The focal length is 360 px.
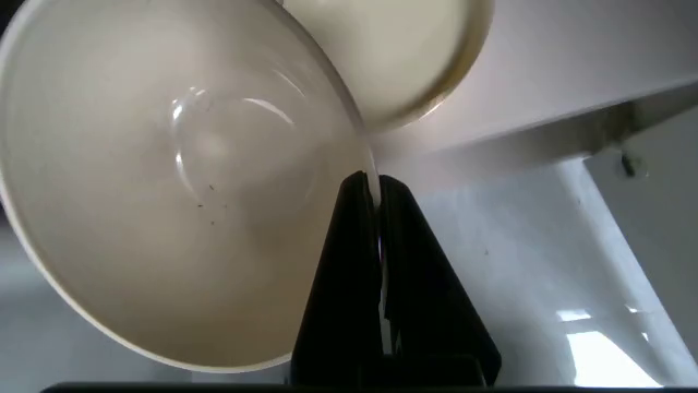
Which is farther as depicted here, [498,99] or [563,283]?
[563,283]

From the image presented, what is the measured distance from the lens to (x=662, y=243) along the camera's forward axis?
37.2cm

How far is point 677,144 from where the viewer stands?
27.9 cm

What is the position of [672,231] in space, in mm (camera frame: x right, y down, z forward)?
(310, 36, 340)

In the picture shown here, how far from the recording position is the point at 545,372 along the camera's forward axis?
1.914ft

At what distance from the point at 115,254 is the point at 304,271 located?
88mm

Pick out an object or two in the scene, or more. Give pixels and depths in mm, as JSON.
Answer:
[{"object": "bowl", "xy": [187, 187], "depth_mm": 183}]

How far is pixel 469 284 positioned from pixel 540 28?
47.5 centimetres

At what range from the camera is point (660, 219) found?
0.35 meters

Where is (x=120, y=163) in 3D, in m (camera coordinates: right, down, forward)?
(-0.109, -0.015, 0.171)

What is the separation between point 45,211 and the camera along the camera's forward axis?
0.494ft

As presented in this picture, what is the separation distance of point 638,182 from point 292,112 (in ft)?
1.25

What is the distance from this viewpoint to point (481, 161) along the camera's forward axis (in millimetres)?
511

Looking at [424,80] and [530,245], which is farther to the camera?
[530,245]

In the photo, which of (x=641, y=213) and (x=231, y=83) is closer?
(x=231, y=83)

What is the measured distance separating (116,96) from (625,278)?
68.5 centimetres

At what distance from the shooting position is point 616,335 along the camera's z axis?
1.820 ft

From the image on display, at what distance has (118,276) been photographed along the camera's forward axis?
16.0cm
